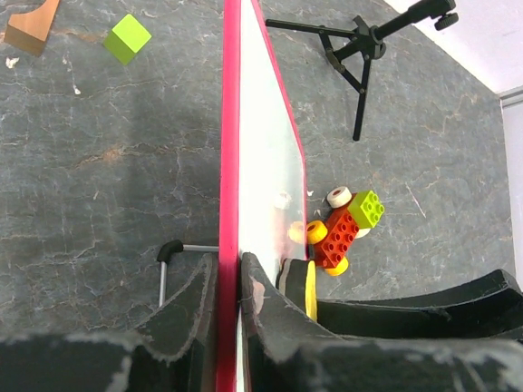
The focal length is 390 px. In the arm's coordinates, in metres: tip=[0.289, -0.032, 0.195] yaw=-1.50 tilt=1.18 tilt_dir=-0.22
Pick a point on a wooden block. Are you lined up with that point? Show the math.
Wooden block: at (32, 28)
Spot straight below the gripper: (93, 278)
Error right in the picture ~ -0.063 m
Error up in the picture ~ 0.171 m
Picture right, in the arm's axes = (cos(yaw), sin(yaw)) = (cos(-1.50), sin(-1.50)) = (0.071, -0.997)
Picture up, in the arm's axes = (-sin(yaw), cos(yaw)) = (0.997, 0.071)
Move = error right * picture right + error up * picture up = -0.063 * (0.071, -0.997) + 0.171 * (0.997, 0.071) = (0.166, 0.075) m
Goal = tip + move = (0.289, -0.032) + (0.166, 0.075) = (0.455, 0.043) m
Length of the move = sqrt(0.166**2 + 0.075**2) = 0.182 m
Lined up (within 0.02 m)? 0.182 >= 0.02, so no
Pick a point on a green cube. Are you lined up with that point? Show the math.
Green cube: at (127, 38)
Spot straight below the gripper: (93, 278)
Error right in the picture ~ 0.005 m
Error up in the picture ~ 0.190 m
Picture right, in the arm's axes = (cos(yaw), sin(yaw)) = (cos(-1.50), sin(-1.50)) = (0.071, -0.997)
Picture up, in the arm's axes = (-sin(yaw), cos(yaw)) = (0.997, 0.071)
Move = error right * picture right + error up * picture up = 0.005 * (0.071, -0.997) + 0.190 * (0.997, 0.071) = (0.190, 0.009) m
Goal = tip + move = (0.289, -0.032) + (0.190, 0.009) = (0.479, -0.023) m
Length of the move = sqrt(0.190**2 + 0.009**2) = 0.190 m
Lined up (within 0.02 m)? 0.190 >= 0.02, so no
